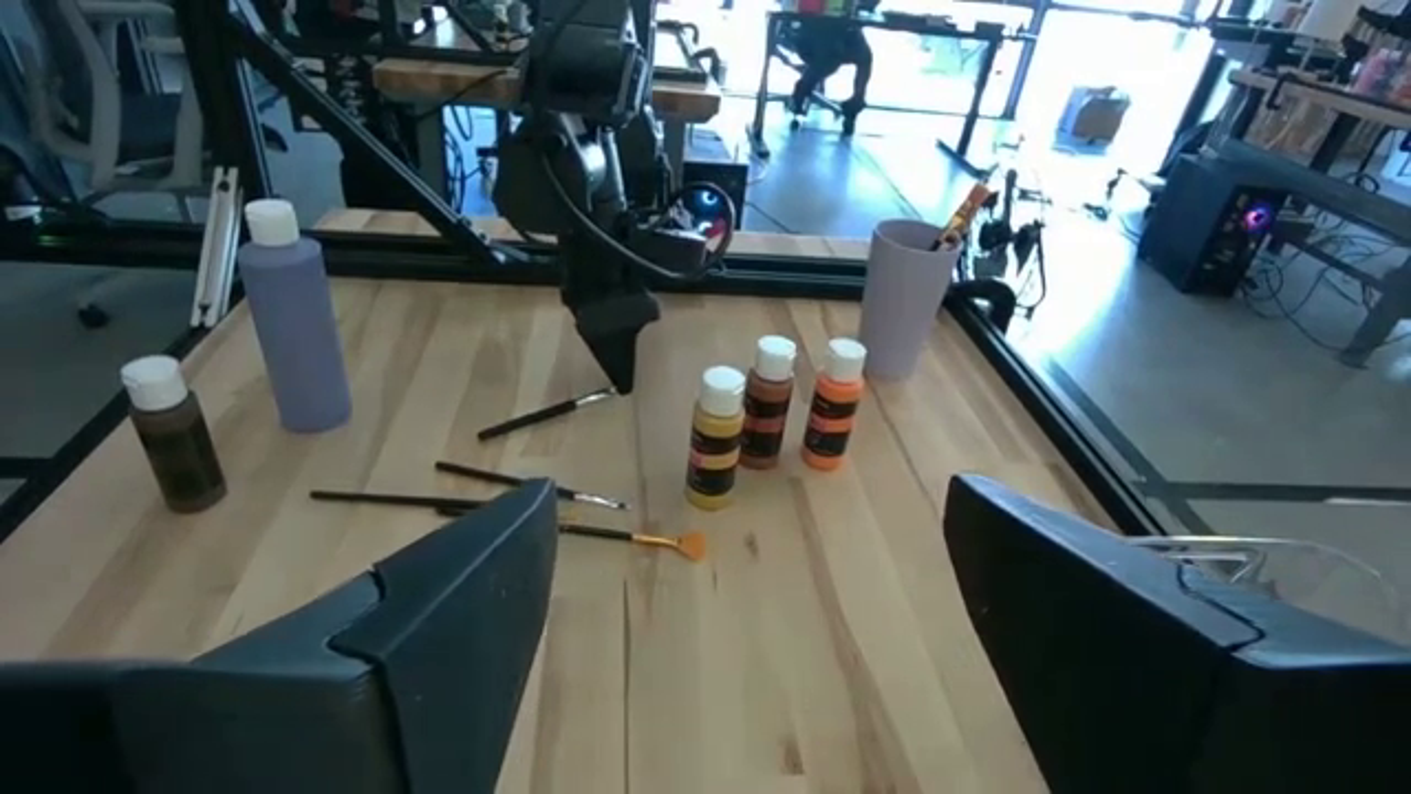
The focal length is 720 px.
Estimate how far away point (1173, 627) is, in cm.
6.6
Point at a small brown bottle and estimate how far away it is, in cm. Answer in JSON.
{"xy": [168, 420], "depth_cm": 41.2}
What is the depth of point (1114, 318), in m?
2.842
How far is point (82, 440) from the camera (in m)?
0.489
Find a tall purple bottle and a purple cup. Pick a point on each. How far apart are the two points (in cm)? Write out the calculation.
Tall purple bottle: at (281, 256), depth: about 45.5 cm
Purple cup: at (909, 267), depth: about 60.6 cm
Gap across the image: about 44.6 cm
Depth gap = 60.6 - 45.5 = 15.1 cm
Distance = sqrt(gap across the image^2 + depth gap^2) = sqrt(44.6^2 + 15.1^2) = 47.1 cm
